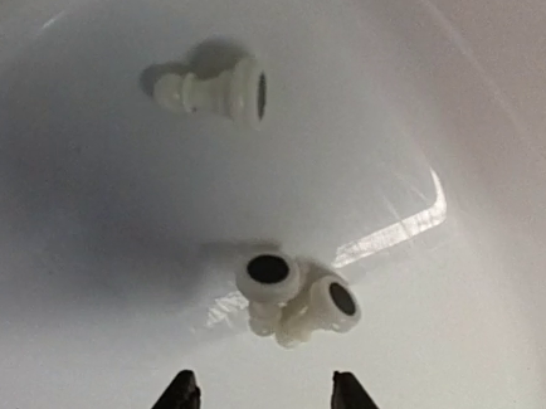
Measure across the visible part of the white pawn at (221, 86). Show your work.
True size ≈ 2.3 cm
Edge pixels: (165, 74), (267, 96)
Size in the image = √((267 − 165)² + (96 − 74)²) = 104 px
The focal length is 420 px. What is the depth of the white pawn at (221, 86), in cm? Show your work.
Distance = focal length × true size / size in the image = 420 × 2.3 / 104 = 9.3 cm
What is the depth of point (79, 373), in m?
0.12
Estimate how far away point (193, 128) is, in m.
0.10
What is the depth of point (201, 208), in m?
0.10
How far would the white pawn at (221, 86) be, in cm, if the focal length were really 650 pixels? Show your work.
Distance = focal length × true size / size in the image = 650 × 2.3 / 104 = 14.4 cm
